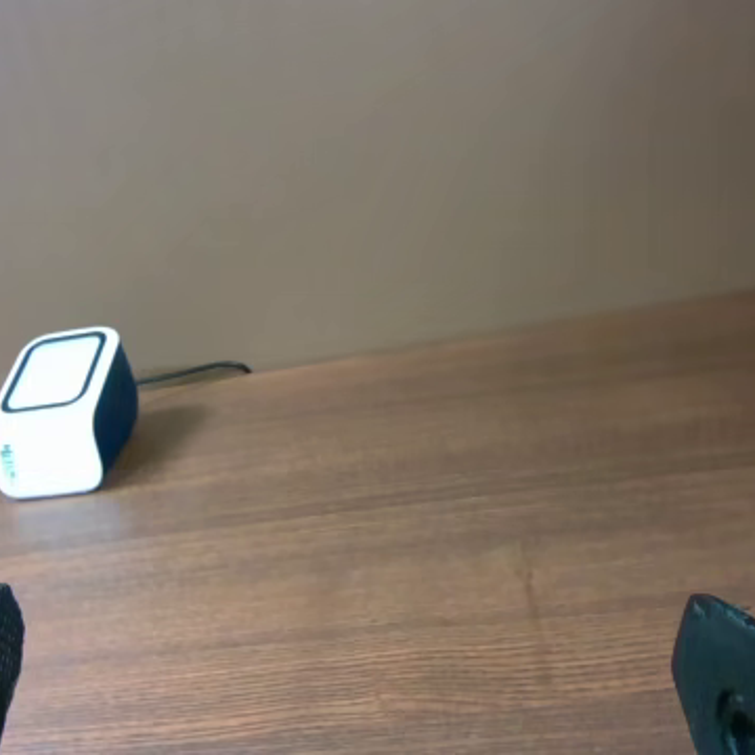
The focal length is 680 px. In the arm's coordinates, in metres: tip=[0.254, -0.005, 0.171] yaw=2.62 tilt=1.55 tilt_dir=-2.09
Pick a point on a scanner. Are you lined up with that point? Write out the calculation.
Scanner: pixel (63, 412)
Spot straight below the gripper: below the picture
Offset right in the picture: about -0.236 m
Offset up in the picture: about 0.358 m
Picture right, in the arm's axes = (cos(yaw), sin(yaw)) = (cos(2.62), sin(2.62)) = (-0.867, 0.498)
Picture up, in the arm's axes = (-sin(yaw), cos(yaw)) = (-0.498, -0.867)
Move = offset right * picture right + offset up * picture up = -0.236 * (-0.867, 0.498) + 0.358 * (-0.498, -0.867) = (0.026, -0.428) m
Target = tip + move = (0.254, -0.005) + (0.026, -0.428) = (0.280, -0.433) m
Length of the move = sqrt(0.026^2 + (-0.428)^2) = 0.429 m
Lined up (within 0.02 m)? 0.429 >= 0.02, so no
